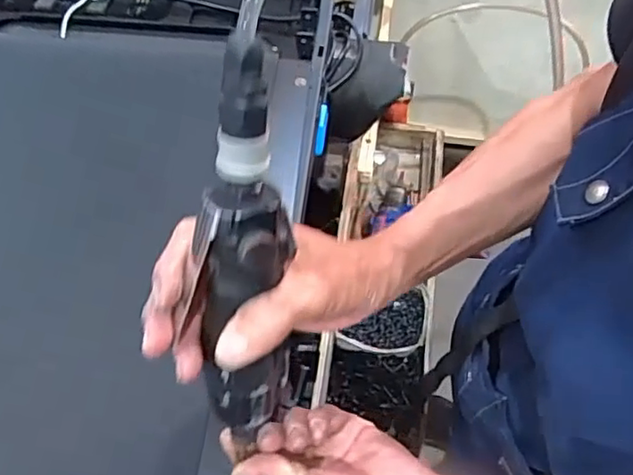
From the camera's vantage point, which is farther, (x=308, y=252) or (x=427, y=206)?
(x=427, y=206)

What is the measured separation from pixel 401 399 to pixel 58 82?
1.816 ft

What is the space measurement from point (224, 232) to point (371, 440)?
217 mm

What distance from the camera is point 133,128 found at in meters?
0.67

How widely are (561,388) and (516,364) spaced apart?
0.321 feet

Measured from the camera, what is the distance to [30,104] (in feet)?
2.10

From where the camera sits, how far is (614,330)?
34.0cm

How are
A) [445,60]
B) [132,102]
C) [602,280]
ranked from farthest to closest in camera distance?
[445,60] → [132,102] → [602,280]

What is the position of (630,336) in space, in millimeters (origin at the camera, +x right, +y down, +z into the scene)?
(168, 53, 328)

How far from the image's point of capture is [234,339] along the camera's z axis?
325mm

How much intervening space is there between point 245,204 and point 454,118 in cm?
133.5

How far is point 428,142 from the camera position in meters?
1.04

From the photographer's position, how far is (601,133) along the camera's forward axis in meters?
0.36

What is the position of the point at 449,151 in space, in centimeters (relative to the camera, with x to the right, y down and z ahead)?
(36.9, -23.9, 170.9)

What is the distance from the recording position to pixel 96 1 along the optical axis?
0.78 m

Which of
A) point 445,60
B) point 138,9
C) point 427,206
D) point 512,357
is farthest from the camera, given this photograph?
point 445,60

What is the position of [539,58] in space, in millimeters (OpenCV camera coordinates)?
(511, -409, 1404)

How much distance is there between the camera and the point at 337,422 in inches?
18.19

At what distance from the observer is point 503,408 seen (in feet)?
1.64

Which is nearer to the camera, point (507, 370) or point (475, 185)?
point (475, 185)

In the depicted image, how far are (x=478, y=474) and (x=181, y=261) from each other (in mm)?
354

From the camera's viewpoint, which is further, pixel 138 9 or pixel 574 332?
pixel 138 9

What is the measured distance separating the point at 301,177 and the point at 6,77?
32.0 cm
